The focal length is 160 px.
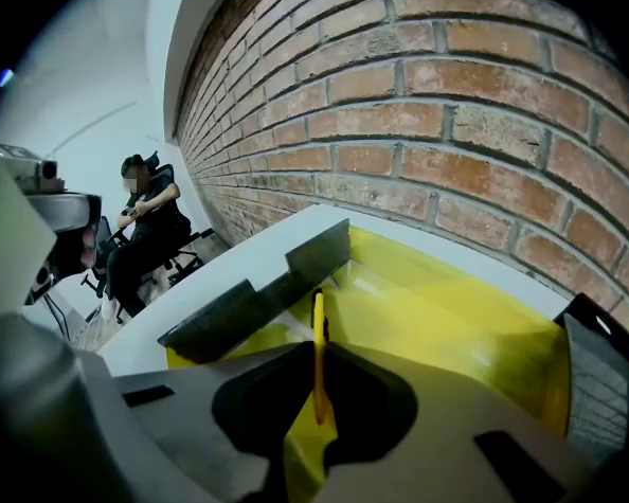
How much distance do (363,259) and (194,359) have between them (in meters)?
0.185

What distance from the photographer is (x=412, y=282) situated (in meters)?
0.129

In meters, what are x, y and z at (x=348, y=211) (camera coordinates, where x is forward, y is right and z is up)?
(0.305, 0.067, 0.079)

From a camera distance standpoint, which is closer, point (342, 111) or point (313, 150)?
point (342, 111)

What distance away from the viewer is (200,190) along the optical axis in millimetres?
1417

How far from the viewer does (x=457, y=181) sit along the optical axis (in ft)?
0.500

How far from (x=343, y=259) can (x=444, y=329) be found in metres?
0.119

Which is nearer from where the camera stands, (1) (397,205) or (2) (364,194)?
(1) (397,205)

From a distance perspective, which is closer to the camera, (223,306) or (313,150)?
(223,306)

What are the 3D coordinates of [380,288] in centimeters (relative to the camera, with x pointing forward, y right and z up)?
(14.5, 6.4, -3.6)

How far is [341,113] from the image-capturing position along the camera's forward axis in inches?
8.39

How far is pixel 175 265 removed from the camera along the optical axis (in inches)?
57.99

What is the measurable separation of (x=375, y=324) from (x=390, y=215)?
19.6 cm

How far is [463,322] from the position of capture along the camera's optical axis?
0.312 feet

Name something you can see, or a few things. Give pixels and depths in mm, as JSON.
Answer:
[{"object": "thin yellow pencil", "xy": [319, 346], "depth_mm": 101}]

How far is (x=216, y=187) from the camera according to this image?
92.9cm

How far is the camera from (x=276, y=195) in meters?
0.472

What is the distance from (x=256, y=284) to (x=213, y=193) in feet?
4.005
